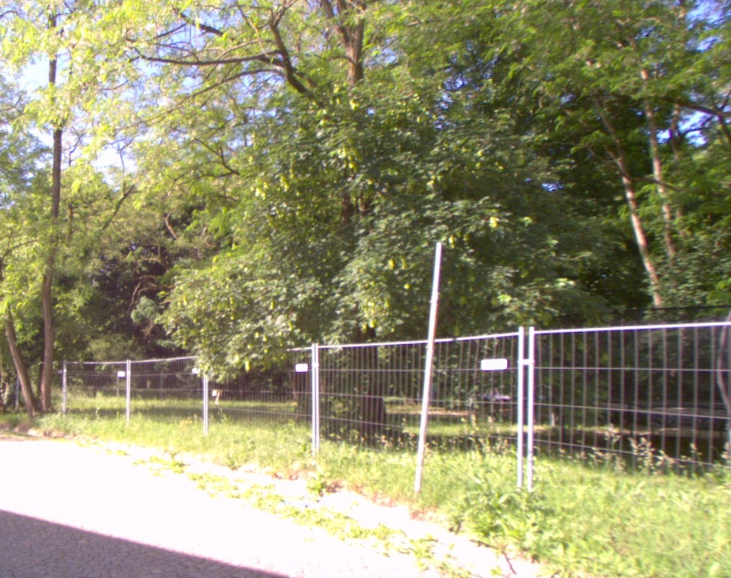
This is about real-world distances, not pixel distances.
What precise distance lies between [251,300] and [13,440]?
27.2 feet

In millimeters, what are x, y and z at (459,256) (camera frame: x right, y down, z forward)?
(1101, -384, 8630)

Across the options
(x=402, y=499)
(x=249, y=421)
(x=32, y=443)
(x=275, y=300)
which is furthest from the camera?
(x=249, y=421)

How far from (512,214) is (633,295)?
19975 millimetres

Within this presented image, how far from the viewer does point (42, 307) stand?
54.9ft

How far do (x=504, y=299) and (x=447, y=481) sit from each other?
2.48 meters

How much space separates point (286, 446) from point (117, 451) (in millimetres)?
4254

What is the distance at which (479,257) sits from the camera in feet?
30.8

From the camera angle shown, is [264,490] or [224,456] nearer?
[264,490]

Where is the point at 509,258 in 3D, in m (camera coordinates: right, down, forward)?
(1.77, -0.35, 9.00)

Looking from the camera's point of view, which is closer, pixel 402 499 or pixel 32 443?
pixel 402 499

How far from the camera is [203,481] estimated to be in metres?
8.67

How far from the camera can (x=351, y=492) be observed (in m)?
7.33

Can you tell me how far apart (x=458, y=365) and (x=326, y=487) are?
3.30 meters

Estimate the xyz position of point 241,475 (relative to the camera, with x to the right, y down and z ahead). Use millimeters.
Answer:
(-1931, 2936, 8888)

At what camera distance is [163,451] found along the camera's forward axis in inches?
426

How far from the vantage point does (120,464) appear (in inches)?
403

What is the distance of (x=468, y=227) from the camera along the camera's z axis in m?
8.53

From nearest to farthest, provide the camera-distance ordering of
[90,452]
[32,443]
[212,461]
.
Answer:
[212,461] < [90,452] < [32,443]

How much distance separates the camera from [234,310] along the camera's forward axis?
32.9 feet

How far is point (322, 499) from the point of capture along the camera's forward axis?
736cm

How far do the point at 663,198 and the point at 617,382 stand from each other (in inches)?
347
